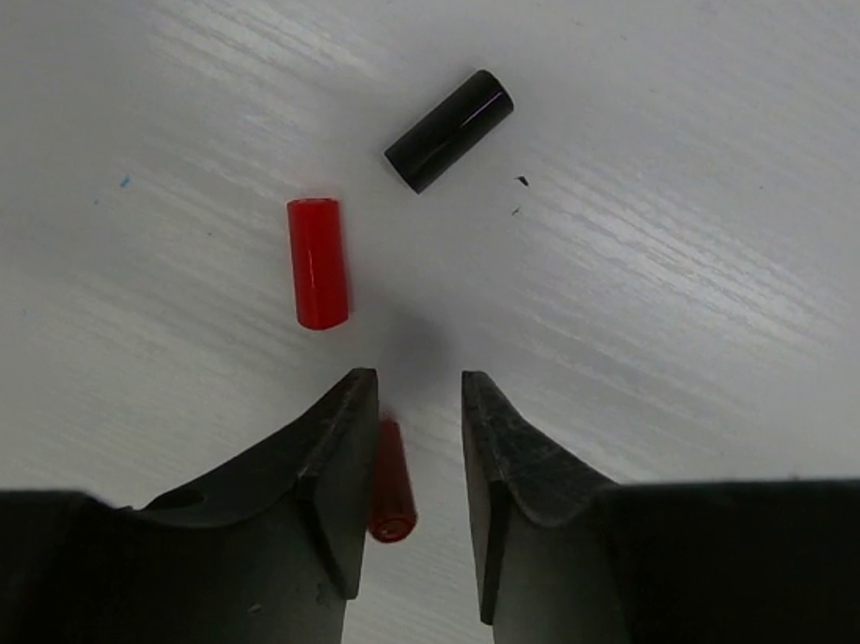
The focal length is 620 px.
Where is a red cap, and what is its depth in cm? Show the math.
Position in the image: (314, 218)
Endpoints: (313, 199), (324, 328)
Apparent span = √((324 - 313)² + (328 - 199)²) = 129 px
Actual span ≈ 3.1 cm
Distance from the camera = focal length · actual span / apparent span = 620 · 3.1 / 129 = 14.9 cm
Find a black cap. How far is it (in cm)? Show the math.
Position in the image: (478, 107)
Endpoints: (400, 174), (500, 85)
Apparent span = √((500 - 400)² + (174 - 85)²) = 134 px
Actual span ≈ 3.0 cm
Distance from the camera = focal length · actual span / apparent span = 620 · 3.0 / 134 = 13.9 cm
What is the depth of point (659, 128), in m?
0.148
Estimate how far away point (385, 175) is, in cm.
14.8
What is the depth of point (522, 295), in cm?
15.8
